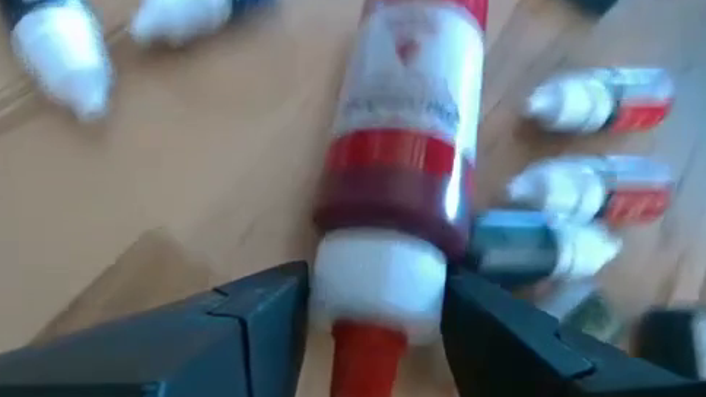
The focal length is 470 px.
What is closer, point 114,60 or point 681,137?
point 114,60

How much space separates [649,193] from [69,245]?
150 millimetres

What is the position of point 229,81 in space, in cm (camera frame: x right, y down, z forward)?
(-3.5, -3.3, 13.1)

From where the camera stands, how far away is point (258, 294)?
79 millimetres

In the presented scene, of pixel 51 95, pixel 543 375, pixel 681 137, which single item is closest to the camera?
pixel 543 375

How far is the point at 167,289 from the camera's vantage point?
0.10m

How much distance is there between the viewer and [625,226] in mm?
151

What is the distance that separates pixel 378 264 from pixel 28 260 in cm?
7.6

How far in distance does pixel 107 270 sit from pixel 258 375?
0.06 m

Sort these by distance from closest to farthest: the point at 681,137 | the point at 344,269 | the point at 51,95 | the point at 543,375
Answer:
the point at 543,375 → the point at 344,269 → the point at 51,95 → the point at 681,137

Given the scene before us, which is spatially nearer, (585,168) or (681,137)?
(585,168)

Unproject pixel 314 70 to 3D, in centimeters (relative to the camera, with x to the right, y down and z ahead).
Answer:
(-1.2, -3.8, 14.1)

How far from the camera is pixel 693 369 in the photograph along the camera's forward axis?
117 millimetres

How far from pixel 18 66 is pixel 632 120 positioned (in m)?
0.17

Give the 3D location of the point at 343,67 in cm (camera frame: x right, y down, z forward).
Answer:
(-0.3, -4.0, 14.5)

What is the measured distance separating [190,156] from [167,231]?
2.1 cm

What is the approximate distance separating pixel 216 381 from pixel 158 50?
0.11 m

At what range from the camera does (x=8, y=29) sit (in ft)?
0.39

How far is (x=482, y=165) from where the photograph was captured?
144 millimetres

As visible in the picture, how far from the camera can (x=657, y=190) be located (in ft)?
0.44

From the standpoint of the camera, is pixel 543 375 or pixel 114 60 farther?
pixel 114 60

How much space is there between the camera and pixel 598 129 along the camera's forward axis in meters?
0.15

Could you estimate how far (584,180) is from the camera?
5.15 inches
